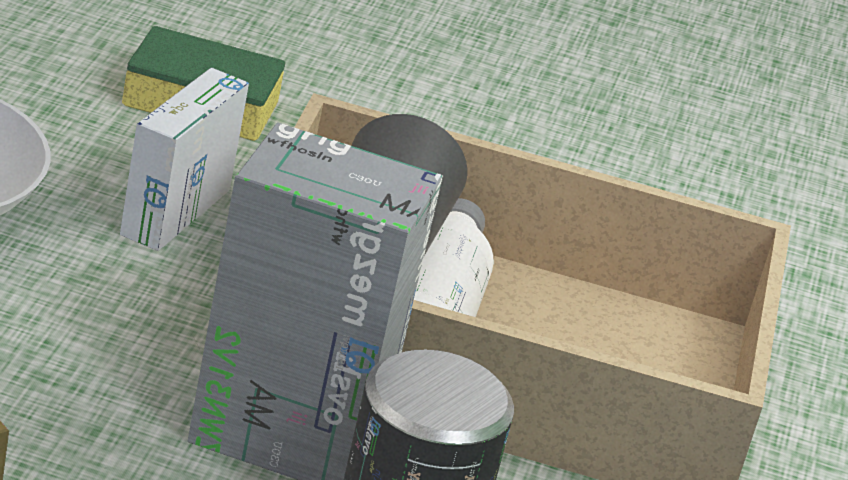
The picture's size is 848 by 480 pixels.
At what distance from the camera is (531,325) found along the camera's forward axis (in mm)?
1447

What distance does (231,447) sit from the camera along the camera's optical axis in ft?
4.216

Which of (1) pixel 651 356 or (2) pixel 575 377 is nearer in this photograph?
(2) pixel 575 377

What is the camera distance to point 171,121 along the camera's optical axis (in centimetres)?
141.4

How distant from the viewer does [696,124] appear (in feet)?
5.607

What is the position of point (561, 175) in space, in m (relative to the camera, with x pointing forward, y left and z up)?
(1.467, -0.083, 0.039)

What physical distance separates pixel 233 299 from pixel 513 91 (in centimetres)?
50.3

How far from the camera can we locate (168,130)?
1405 millimetres

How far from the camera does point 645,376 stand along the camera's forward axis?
1.297 m

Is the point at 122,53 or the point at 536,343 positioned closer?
the point at 536,343

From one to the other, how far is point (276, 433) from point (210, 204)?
0.256 meters

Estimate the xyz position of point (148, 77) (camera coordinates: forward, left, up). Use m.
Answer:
(1.561, 0.177, 0.104)

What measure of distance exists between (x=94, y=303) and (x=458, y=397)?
0.288 meters

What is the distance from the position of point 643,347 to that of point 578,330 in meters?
0.040

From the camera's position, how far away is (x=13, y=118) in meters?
1.470

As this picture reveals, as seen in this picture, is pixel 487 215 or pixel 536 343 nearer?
pixel 536 343

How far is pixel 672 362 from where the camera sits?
4.733ft
